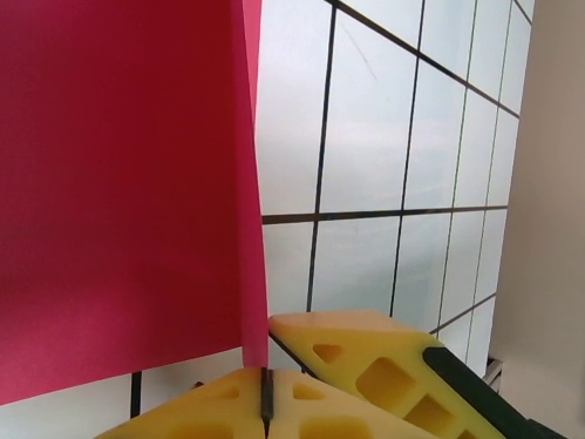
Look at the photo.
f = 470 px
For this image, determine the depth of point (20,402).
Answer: 12.0 cm
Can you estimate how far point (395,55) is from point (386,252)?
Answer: 11.7 cm
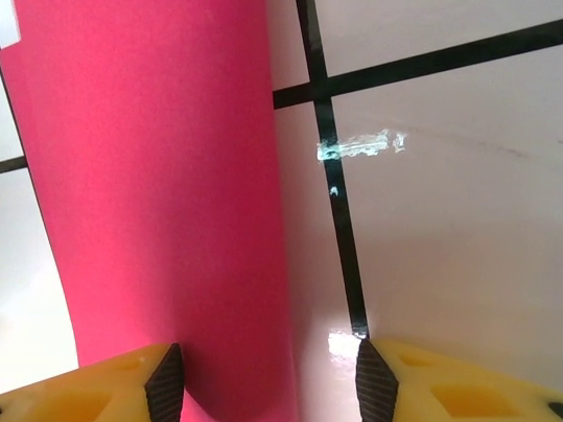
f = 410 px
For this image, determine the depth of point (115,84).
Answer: 10.3 cm
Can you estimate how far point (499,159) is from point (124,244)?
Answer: 9.6 cm
